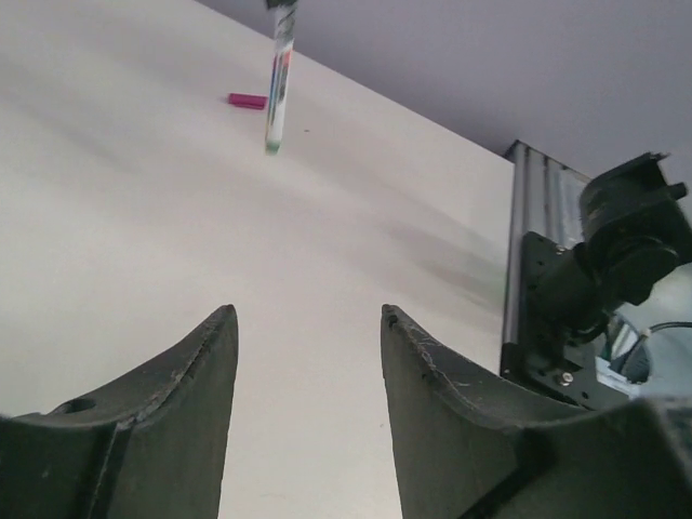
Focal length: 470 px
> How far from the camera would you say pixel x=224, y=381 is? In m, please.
0.118 meters
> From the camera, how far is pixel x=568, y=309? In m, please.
0.417 meters
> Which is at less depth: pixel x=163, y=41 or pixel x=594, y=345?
Pixel x=594, y=345
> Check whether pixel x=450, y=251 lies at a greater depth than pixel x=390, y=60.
No
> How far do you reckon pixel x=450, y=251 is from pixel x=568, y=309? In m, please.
0.114 meters
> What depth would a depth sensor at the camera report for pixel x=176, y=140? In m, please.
0.418 meters
